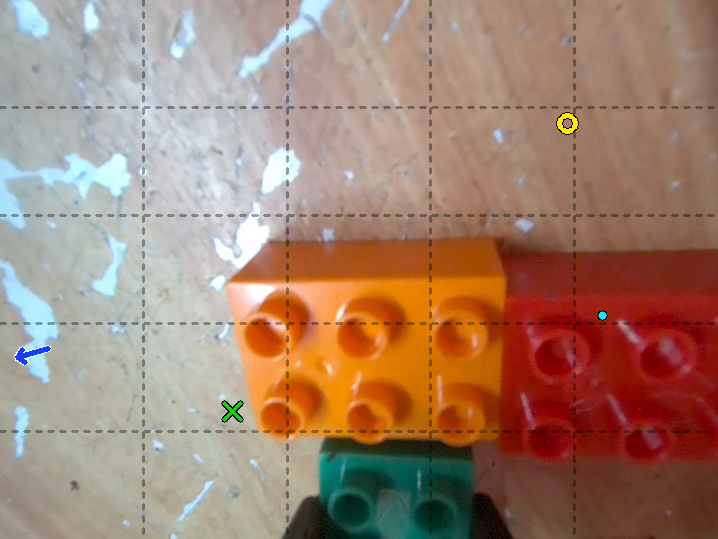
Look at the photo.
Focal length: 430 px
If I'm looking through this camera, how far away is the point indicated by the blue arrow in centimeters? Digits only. 11.8
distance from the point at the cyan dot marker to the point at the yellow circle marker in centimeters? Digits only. 3.3
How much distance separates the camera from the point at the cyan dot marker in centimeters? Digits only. 6.6
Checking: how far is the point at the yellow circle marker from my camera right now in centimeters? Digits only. 7.5
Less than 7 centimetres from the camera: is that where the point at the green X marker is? No.
